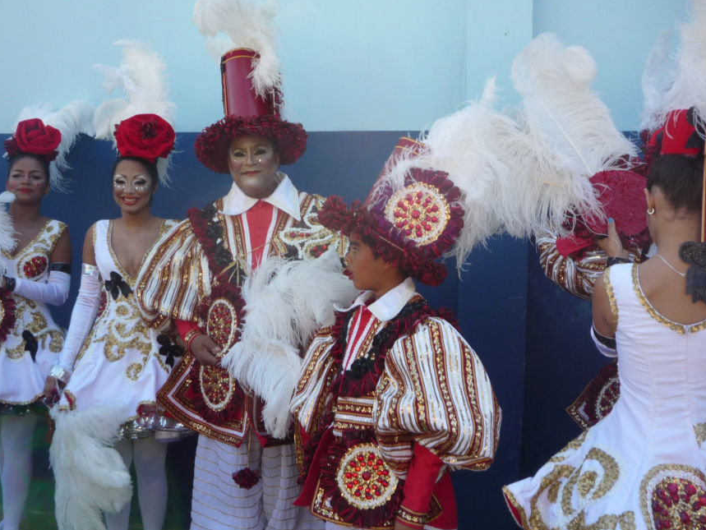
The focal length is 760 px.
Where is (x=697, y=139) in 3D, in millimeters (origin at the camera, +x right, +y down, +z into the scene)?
(1072, -391, 2395)

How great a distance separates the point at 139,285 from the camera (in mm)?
3465

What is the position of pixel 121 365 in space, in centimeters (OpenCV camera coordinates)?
(-109, 47, 357)

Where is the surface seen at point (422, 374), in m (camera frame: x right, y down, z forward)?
(0.23, 0.36, 2.49)

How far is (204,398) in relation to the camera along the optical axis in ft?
11.2

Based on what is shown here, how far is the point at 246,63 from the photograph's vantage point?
3.47 meters

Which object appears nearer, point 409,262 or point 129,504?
point 409,262

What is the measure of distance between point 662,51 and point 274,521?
99.2 inches

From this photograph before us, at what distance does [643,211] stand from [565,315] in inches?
50.7

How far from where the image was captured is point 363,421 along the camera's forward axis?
2.66 metres

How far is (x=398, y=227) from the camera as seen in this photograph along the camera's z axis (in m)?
2.64

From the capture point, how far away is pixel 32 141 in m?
4.09

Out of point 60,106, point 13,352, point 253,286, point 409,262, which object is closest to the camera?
point 409,262

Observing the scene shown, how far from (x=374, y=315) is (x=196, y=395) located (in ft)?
3.72

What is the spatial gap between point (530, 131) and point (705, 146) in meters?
0.64

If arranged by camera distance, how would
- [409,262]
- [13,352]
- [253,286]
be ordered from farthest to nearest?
[13,352]
[253,286]
[409,262]

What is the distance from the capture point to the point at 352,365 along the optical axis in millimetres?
2715

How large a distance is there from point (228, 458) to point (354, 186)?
164 cm

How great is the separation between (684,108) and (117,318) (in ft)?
8.53

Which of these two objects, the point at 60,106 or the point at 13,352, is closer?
the point at 13,352

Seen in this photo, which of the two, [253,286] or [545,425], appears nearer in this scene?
[253,286]

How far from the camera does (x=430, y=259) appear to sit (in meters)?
2.65

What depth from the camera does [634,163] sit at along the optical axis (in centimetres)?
292
